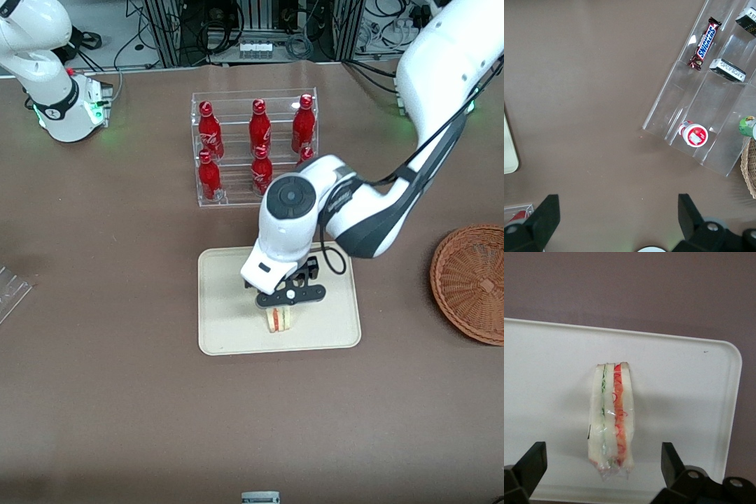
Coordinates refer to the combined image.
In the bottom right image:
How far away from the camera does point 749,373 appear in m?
0.32

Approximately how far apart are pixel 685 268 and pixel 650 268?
2.04 inches

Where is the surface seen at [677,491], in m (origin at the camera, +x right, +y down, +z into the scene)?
(0.021, 0.050, 0.090)

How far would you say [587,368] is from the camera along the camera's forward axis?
296mm

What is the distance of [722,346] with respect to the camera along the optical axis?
312 mm

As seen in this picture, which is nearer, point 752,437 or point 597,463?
point 597,463

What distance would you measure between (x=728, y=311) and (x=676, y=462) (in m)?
0.27

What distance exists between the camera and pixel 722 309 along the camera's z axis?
1.011 ft

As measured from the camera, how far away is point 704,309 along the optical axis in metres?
0.31

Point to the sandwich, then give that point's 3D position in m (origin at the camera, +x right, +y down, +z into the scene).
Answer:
(610, 421), at (-0.022, 0.050, 0.233)

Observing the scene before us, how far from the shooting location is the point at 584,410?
301 mm

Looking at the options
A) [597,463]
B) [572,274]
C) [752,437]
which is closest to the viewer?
[597,463]

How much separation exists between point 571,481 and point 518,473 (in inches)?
8.99

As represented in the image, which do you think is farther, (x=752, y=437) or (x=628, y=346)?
(x=752, y=437)

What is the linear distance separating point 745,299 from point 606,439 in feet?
0.93

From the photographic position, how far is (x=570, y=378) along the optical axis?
0.969ft

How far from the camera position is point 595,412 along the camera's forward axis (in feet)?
0.80

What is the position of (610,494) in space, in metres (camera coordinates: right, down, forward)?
(-0.031, 0.184, 0.317)
